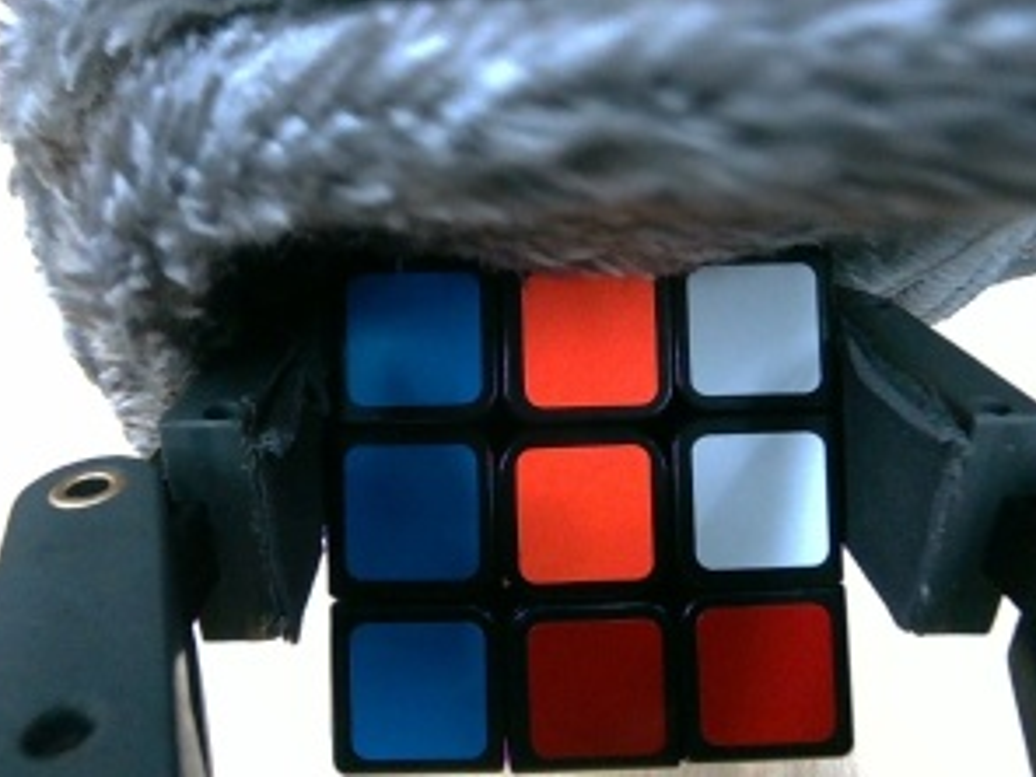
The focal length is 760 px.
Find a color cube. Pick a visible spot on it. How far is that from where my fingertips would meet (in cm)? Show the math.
Where the fingertips would meet: pixel (589, 370), depth ≈ 11.2 cm
Color cube: pixel (586, 505), depth ≈ 8.6 cm
Ahead = object depth - fingertip depth = 8.6 - 11.2 = -2.6 cm
Right of the fingertips ≈ -0.3 cm
Down from the fingertips ≈ 1.5 cm
Total distance = sqrt(ahead^2 + right^2 + down^2) = sqrt((-2.6)^2 + (-0.3)^2 + 1.5^2) = 3.0 cm
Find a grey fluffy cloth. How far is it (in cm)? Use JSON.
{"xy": [400, 120], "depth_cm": 6.1}
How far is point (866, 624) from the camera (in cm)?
13.8
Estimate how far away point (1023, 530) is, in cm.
6.9
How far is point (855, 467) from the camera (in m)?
0.09
